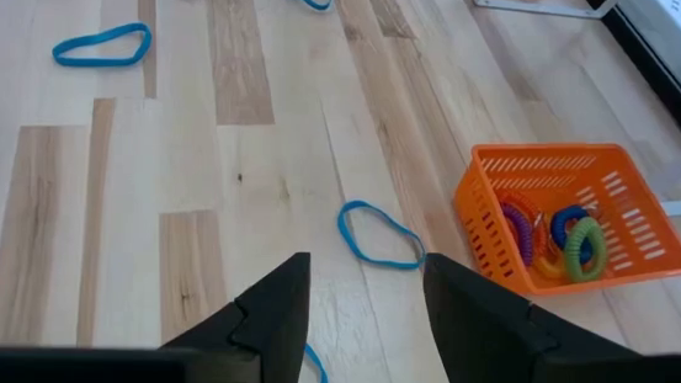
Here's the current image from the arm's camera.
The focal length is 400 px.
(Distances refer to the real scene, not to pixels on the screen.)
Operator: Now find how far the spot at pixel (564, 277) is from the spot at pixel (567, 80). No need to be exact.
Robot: 27 centimetres
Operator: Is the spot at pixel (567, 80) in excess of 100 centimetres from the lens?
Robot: no
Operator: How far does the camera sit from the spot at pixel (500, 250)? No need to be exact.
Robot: 27 centimetres
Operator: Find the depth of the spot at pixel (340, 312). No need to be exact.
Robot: 26 centimetres
